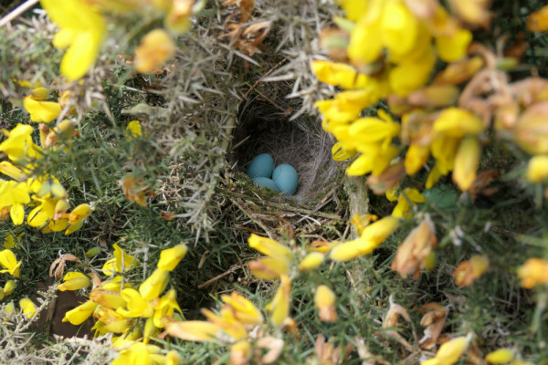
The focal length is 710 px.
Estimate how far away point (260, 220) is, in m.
0.339
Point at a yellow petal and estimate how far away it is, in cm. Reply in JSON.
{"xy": [467, 162], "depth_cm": 22.0}
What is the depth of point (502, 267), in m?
0.245
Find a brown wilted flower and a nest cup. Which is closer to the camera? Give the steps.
Brown wilted flower: at (416, 250), depth: about 23.7 cm
Nest cup: at (284, 143), depth: about 46.5 cm
Comparison: 23.7 < 46.5
Answer: brown wilted flower
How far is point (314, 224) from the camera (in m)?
0.344
